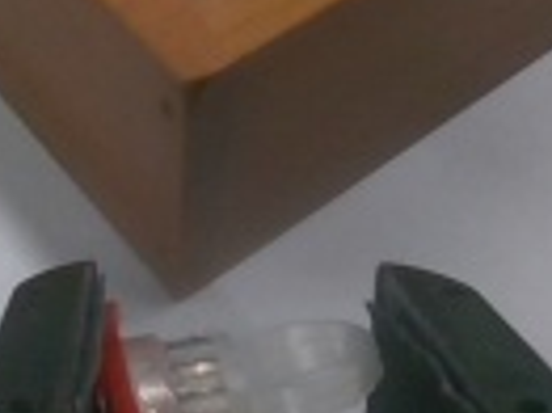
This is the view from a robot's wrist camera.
- Which object lies further away from the lens, the spot at (x=431, y=35) or the spot at (x=444, y=318)?
- the spot at (x=431, y=35)
- When you look at this picture and think about how far things are from the camera, which would you say is nearer, the spot at (x=166, y=394) or the spot at (x=23, y=179)?
- the spot at (x=166, y=394)
- What's the distance to the spot at (x=10, y=158) from the camera position?
- ~14.5 cm
- Estimate the camera's range to the spot at (x=482, y=94).
- ~15.9 cm
